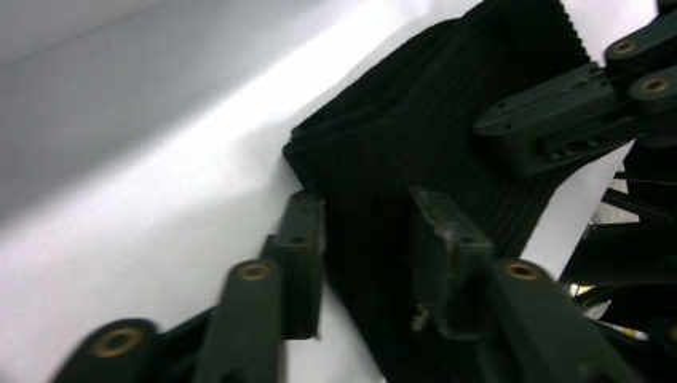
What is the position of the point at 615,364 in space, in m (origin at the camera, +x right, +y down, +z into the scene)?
(0.037, 0.023, 0.046)

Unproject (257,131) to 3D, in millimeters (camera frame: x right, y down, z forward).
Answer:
(-25, -19, 109)

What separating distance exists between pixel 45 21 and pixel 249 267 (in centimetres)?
7.9

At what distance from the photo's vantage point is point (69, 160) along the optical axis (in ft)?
0.285

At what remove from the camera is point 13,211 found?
81mm

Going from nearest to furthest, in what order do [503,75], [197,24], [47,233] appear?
[47,233] → [197,24] → [503,75]

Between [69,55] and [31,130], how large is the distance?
2.2 centimetres

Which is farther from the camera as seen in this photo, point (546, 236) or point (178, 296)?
point (546, 236)

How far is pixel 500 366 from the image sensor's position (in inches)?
2.37

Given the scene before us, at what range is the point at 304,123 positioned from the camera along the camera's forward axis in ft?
0.369

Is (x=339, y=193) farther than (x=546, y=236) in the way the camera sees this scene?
No

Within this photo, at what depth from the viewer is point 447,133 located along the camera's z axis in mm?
117

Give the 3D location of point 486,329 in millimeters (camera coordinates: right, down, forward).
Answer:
(28, 27, 66)

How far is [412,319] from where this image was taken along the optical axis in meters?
0.101

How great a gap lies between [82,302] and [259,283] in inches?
2.18

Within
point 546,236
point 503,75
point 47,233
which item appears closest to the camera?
point 47,233

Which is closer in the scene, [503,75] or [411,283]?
[411,283]

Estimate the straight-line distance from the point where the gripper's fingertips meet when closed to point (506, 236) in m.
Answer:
0.055

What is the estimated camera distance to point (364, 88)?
0.113 metres

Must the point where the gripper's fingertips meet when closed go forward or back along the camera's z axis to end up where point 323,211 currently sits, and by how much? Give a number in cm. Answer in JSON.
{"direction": "back", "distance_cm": 2.1}

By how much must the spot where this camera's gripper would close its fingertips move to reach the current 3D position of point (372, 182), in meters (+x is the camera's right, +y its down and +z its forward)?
(0.000, -0.010, -0.018)

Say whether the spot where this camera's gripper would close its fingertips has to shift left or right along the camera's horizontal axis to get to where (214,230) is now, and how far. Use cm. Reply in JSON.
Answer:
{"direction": "left", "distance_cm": 4.5}

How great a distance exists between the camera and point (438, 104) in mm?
116

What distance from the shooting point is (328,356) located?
0.360 ft

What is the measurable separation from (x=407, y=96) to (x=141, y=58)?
0.257 ft

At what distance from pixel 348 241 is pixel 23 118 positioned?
8.7 cm

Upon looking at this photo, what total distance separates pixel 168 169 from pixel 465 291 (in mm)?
82
